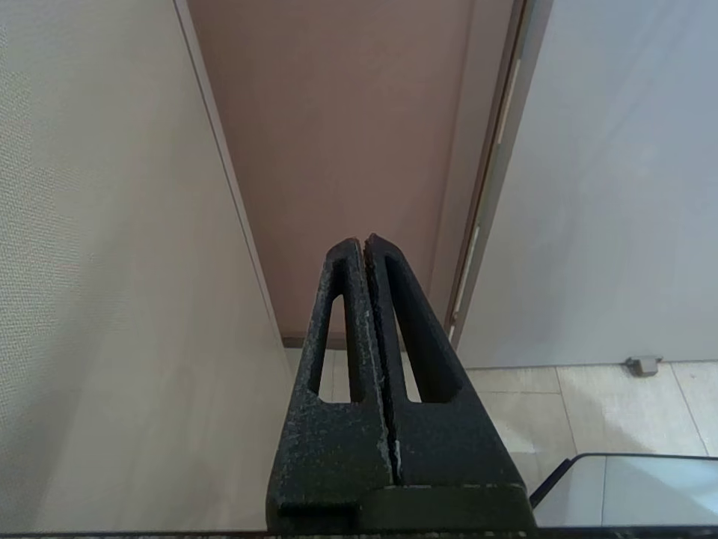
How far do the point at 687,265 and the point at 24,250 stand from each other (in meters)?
0.718

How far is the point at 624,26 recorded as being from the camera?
41.1 centimetres

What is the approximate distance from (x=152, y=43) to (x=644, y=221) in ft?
1.792

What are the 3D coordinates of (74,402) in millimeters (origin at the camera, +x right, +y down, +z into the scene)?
(-136, 63, 219)

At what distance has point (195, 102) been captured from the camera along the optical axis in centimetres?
39.2

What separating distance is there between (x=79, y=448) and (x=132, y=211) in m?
0.134

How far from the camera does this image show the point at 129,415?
0.270 meters

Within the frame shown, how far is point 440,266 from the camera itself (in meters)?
0.678

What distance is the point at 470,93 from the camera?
50.3 cm

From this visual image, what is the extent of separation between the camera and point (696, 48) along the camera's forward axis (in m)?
0.426

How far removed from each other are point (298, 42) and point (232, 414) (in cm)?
37.6

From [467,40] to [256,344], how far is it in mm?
399

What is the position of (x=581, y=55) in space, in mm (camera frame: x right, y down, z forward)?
(189, -183, 431)

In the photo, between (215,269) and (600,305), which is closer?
(215,269)

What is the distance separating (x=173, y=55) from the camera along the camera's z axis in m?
0.346

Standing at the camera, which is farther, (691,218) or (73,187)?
(691,218)

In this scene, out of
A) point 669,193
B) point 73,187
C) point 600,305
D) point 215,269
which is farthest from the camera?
point 600,305

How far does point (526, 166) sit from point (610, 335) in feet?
1.278

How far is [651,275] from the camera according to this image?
662mm

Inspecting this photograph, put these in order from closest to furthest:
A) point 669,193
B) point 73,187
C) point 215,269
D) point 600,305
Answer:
point 73,187, point 215,269, point 669,193, point 600,305

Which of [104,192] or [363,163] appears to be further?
[363,163]

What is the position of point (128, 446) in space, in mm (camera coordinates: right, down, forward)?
(-134, 102, 267)

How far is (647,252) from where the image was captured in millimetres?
625
